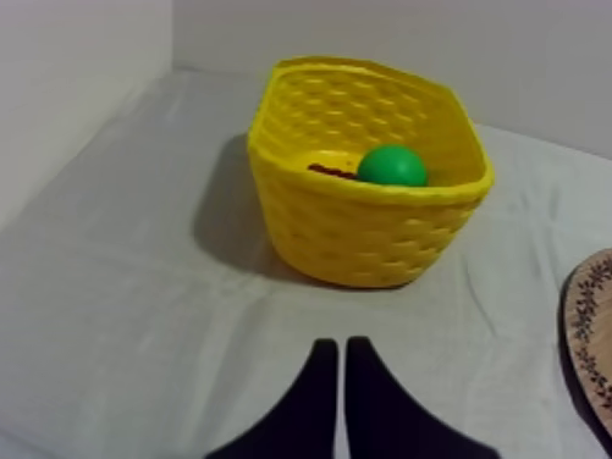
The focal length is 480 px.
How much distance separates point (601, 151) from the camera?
1.998ft

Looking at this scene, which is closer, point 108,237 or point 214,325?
point 214,325

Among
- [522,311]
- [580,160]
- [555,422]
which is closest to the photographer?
[555,422]

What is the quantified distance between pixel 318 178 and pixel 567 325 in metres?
0.242

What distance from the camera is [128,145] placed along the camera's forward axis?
53.8cm

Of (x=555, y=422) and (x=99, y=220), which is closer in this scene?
(x=555, y=422)

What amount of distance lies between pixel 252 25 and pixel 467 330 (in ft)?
1.728

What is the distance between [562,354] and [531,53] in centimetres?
42.8

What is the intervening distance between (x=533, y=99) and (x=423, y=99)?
0.793ft

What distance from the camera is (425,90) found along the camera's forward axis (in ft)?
1.544

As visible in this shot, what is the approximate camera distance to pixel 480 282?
39.4 centimetres

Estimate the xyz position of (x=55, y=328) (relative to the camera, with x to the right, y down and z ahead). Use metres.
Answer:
(-0.199, 0.078, 0.331)

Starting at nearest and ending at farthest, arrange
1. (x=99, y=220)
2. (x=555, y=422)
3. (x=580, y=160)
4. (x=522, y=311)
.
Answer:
(x=555, y=422)
(x=522, y=311)
(x=99, y=220)
(x=580, y=160)

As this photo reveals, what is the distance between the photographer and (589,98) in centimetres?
57.2

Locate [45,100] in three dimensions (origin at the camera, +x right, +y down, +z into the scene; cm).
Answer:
(-28.3, -13.9, 44.3)

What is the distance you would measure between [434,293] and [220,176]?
253 mm

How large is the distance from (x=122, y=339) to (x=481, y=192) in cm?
28.1

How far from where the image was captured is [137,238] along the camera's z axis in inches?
16.36

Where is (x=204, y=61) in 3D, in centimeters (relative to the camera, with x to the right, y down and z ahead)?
(-16.2, -26.5, 70.4)

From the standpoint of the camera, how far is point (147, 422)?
0.280 meters

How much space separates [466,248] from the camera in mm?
430

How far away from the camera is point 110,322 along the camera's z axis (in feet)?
1.117
